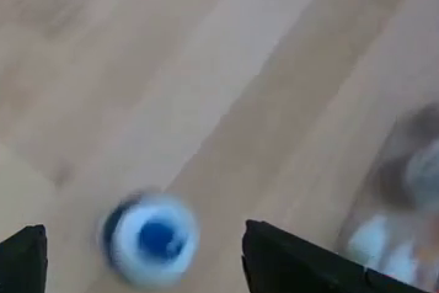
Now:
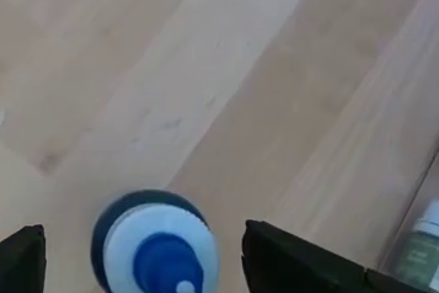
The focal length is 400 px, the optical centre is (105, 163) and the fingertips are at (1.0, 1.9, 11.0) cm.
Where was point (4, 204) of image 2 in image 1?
[22, 211]
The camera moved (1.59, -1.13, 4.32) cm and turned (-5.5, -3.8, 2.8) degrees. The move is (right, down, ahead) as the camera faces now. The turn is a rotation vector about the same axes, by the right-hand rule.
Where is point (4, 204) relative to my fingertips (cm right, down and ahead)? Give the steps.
Match in image 1: (22, 211)
Lens distortion: small
Without the rotation = (22, 211) rotated by (5.5, 3.8, -2.8) degrees = (51, 175)
Parallax in x = 51 - 4 = 47 px
Pixels from centre = 51 - 105 = -54 px
Depth = (focal length * move right - pixels from centre * move ahead) / parallax = (400 * 1.59 - (-54) * 4.32) / 47 = (636 - (-233.28)) / 47 = 869.28 / 47 = 18.5 cm
Right of the camera = (x - centre x) * depth / focal length = (4 - 105) * 18.5 / 400 = -4.7 cm
Down from the camera = (y - centre y) * depth / focal length = (204 - 163) * 18.5 / 400 = 1.9 cm
From the fingertips = (right, down, depth) - fingertips = (-4.7, 1.9, 18.5) - (1.0, 1.9, 11.0) = (-5.7, 0.0, 7.5) cm
Would closing now pinch that exact spot? no
